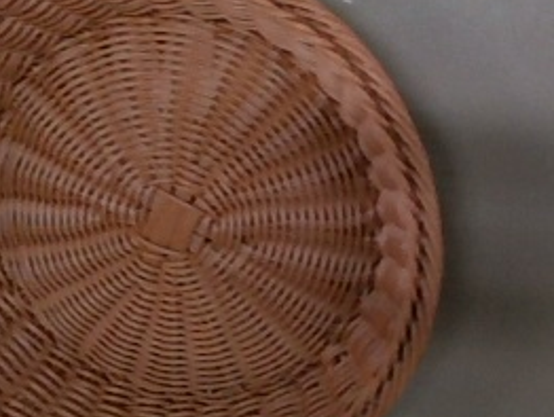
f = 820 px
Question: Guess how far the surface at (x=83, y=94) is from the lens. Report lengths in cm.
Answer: 46.1 cm

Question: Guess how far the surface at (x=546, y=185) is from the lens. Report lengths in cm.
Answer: 41.8 cm

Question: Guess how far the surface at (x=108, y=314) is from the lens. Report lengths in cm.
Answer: 48.9 cm

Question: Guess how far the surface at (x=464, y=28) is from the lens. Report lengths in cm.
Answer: 41.0 cm

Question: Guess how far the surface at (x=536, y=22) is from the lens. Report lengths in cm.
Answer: 40.0 cm

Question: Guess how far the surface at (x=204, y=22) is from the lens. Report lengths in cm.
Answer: 43.1 cm

